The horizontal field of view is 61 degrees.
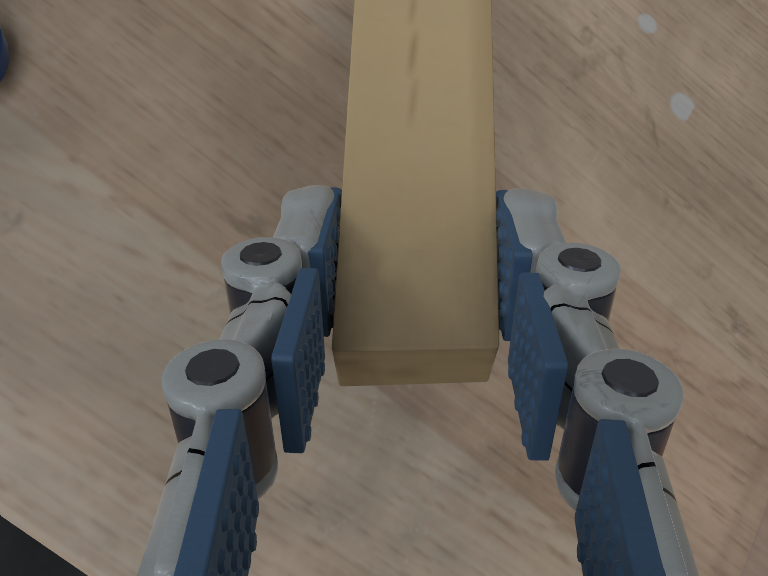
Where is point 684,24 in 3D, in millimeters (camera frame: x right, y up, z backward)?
(156, 137, -342)

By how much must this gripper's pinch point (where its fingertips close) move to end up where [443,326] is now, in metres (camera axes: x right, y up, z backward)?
(0.005, -0.011, 0.006)

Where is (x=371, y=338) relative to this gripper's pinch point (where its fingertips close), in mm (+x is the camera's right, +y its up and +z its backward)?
(-10, -13, 7)

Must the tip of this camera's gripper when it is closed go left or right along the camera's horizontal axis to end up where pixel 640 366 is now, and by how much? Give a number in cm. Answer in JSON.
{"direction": "right", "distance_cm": 3.0}

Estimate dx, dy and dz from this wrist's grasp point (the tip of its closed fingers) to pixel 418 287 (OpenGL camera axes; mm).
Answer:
(0, -3, 3)

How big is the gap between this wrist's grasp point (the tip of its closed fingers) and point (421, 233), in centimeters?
0.9

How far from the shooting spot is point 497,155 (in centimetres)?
28.7

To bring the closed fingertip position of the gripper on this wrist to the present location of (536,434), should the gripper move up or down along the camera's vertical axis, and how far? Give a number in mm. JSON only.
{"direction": "down", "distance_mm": 27}

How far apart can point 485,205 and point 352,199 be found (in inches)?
1.15

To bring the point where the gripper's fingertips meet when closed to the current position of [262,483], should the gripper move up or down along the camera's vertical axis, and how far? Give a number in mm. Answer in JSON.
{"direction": "down", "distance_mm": 34}

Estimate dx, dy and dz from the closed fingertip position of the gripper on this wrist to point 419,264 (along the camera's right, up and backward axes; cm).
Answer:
(0.0, 0.2, 0.1)

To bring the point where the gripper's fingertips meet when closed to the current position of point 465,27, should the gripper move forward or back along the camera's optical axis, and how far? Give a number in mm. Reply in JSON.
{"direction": "forward", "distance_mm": 20}

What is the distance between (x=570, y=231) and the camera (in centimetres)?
28.9

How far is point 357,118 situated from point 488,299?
0.052 meters

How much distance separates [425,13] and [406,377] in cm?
8.9

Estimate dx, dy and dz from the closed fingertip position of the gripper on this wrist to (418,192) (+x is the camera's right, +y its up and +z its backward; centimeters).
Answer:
(0.1, 1.8, -0.5)

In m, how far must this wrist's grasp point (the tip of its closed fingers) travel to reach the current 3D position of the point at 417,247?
0.005

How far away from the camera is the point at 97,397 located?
217mm

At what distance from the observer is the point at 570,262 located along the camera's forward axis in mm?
120

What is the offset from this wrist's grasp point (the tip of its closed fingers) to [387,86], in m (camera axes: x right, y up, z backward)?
(-0.006, 0.044, -0.014)
